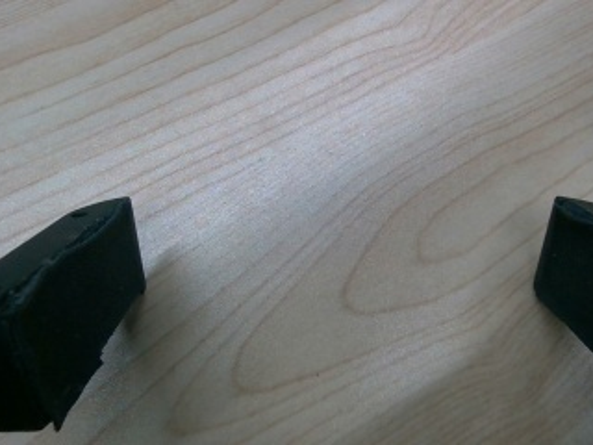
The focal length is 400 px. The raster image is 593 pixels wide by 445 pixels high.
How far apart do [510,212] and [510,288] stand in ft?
0.067

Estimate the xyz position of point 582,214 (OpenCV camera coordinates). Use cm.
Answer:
(5.2, -0.2, 7.1)

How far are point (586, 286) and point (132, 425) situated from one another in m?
0.093

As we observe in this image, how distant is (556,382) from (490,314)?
0.064ft

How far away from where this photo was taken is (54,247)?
0.065m

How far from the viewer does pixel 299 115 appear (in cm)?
11.4

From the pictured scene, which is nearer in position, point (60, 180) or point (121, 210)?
point (121, 210)

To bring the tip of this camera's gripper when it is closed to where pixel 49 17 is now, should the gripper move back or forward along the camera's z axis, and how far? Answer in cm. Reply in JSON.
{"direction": "forward", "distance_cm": 2.2}

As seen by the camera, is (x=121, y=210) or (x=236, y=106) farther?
(x=236, y=106)

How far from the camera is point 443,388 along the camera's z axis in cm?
8.6

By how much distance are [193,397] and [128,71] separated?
9.3cm

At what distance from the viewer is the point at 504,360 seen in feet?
0.288

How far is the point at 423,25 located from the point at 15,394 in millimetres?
136

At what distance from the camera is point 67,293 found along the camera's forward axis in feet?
0.208

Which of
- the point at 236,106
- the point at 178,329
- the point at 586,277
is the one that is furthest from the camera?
the point at 236,106

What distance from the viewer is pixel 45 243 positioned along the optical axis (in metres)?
0.067

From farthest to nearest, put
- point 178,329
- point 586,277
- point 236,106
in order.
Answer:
1. point 236,106
2. point 178,329
3. point 586,277

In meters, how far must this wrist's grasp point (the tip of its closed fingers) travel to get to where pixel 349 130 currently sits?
0.022

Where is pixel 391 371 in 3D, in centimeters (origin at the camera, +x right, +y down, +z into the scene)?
(2.1, 3.3, 8.8)

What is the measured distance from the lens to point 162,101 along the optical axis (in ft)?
0.382

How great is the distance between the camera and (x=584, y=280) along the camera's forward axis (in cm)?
7.0

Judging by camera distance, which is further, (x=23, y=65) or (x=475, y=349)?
(x=23, y=65)

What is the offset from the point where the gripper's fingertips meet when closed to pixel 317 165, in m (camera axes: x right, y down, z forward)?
(-0.003, -0.011, 0.001)

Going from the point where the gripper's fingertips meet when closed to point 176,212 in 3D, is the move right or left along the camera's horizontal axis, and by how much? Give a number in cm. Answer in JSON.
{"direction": "left", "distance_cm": 3.9}

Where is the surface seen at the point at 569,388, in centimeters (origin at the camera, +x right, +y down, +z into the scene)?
(6.0, 3.6, 8.5)

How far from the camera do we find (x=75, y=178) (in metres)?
0.108

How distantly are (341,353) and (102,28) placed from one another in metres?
0.120
